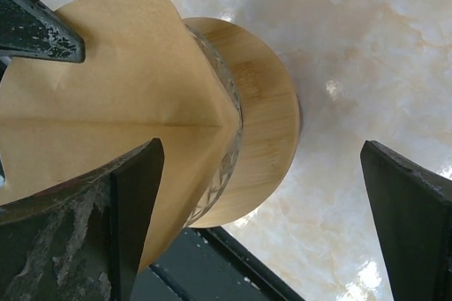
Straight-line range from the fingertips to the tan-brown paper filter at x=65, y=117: 9 cm.
